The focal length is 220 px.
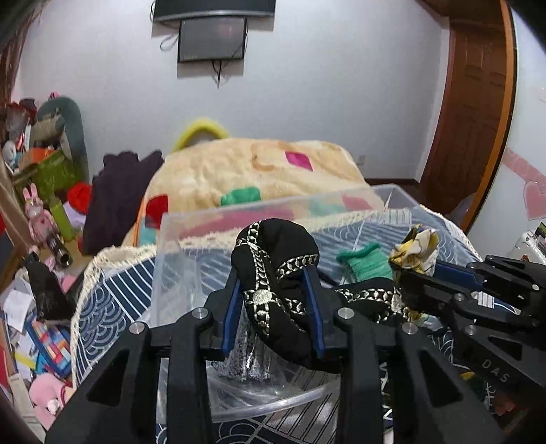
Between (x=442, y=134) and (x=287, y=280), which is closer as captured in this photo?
(x=287, y=280)

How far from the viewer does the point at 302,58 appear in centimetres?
112.1

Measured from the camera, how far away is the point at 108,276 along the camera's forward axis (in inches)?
7.68

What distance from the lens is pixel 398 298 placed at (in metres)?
0.098

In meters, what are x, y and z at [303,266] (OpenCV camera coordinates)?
(0.016, 0.024, 0.113)

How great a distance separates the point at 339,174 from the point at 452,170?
1734 mm

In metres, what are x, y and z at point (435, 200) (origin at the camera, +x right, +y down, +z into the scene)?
(1.700, -0.216, 1.789)

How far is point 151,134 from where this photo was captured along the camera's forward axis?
1.193 meters

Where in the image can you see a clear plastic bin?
(177, 258)

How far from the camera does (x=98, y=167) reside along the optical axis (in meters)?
1.174

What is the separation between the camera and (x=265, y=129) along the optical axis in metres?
1.397

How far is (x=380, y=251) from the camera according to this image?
0.689 feet

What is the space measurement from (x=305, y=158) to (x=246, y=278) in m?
0.663

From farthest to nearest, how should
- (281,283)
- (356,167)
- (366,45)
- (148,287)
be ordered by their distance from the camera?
(366,45) > (356,167) > (148,287) > (281,283)

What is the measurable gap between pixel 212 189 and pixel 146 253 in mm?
331

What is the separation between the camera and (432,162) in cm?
174.7

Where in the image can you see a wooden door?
[475,107]

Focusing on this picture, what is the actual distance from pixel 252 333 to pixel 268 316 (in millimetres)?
39

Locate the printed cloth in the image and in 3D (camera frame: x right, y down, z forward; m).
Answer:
[417, 249], at (0.091, 0.018, 0.113)

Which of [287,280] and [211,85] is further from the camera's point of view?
[211,85]
